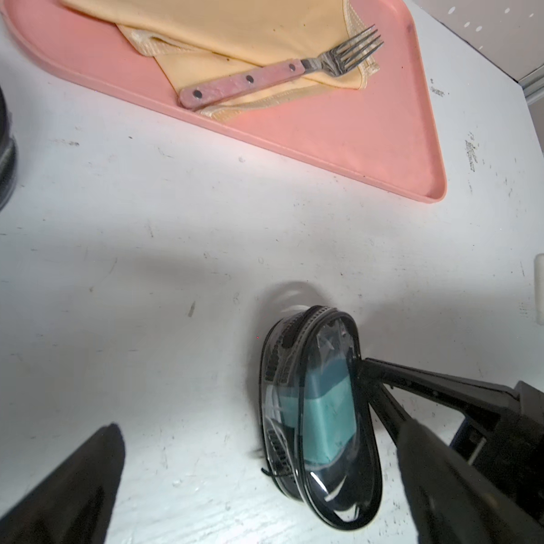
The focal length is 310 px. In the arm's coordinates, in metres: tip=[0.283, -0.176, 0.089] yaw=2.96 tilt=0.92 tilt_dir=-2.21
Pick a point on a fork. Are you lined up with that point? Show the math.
Fork: at (351, 51)
Going straight down, the gripper lands at: (184, 414)
Error right in the image ≈ 0.131 m
Error up in the image ≈ 0.294 m
Image right, in the arm's axes = (cos(yaw), sin(yaw)) = (cos(2.96), sin(2.96)) = (-0.984, 0.181)
Image up, in the arm's axes = (-sin(yaw), cos(yaw)) = (-0.181, -0.984)
Move = error right · image right + error up · image up = 0.131 · (-0.984, 0.181) + 0.294 · (-0.181, -0.984) = (-0.182, -0.266) m
Goal = tip + move = (0.283, -0.176) + (-0.182, -0.266) = (0.101, -0.442) m
Length of the move = √((-0.182)² + (-0.266)²) = 0.322 m
Lined up (within 0.02 m)? 0.322 ≥ 0.02, so no
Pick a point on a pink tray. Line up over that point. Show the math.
Pink tray: at (366, 134)
Going straight down, the gripper lands at: (184, 414)
Error right in the image ≈ 0.158 m
Error up in the image ≈ 0.225 m
Image right, in the arm's axes = (cos(yaw), sin(yaw)) = (cos(2.96), sin(2.96)) = (-0.984, 0.181)
Image up, in the arm's axes = (-sin(yaw), cos(yaw)) = (-0.181, -0.984)
Move = error right · image right + error up · image up = 0.158 · (-0.984, 0.181) + 0.225 · (-0.181, -0.984) = (-0.196, -0.193) m
Goal = tip + move = (0.283, -0.176) + (-0.196, -0.193) = (0.087, -0.369) m
Length of the move = √((-0.196)² + (-0.193)²) = 0.275 m
Lined up already (within 0.02 m)? 0.275 ≥ 0.02, so no
